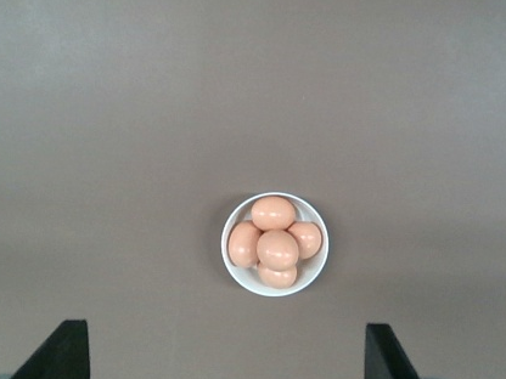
Q1. How far ahead, along the approach direction, is the bowl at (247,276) from the gripper fingers?
(A) 9.0 inches
(B) 14.3 inches
(C) 5.6 inches
A1. B

Q2. How far is the egg at (271,211) from my fingertips?
(A) 28.8 inches
(B) 58.7 inches
(C) 6.9 inches
(D) 14.1 inches
A2. D

Q3. Determine whether the gripper is lined up with the bowl to a tolerance of 2 inches.
(A) No
(B) Yes
A3. A

